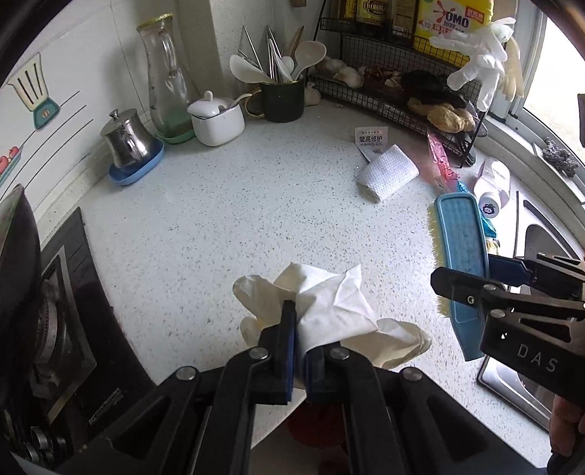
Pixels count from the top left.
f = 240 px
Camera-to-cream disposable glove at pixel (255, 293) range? 0.128 meters
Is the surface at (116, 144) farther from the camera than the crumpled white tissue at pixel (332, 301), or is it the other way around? the surface at (116, 144)
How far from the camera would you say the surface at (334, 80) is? 0.407 meters
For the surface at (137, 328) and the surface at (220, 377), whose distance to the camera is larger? the surface at (137, 328)
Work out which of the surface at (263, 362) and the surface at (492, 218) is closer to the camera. the surface at (263, 362)
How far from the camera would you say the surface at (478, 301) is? 0.085 meters
